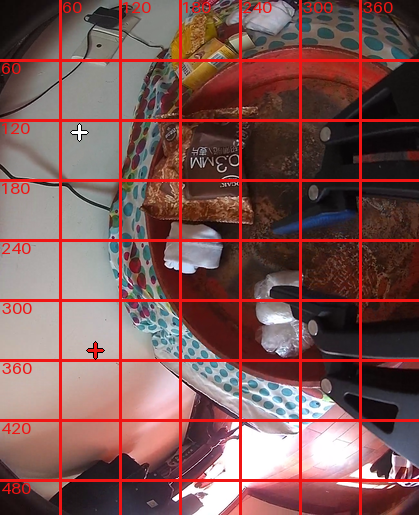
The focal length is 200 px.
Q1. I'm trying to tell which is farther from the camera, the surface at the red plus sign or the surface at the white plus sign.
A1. The surface at the red plus sign.

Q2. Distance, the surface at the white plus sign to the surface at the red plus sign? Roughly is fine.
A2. 51 centimetres.

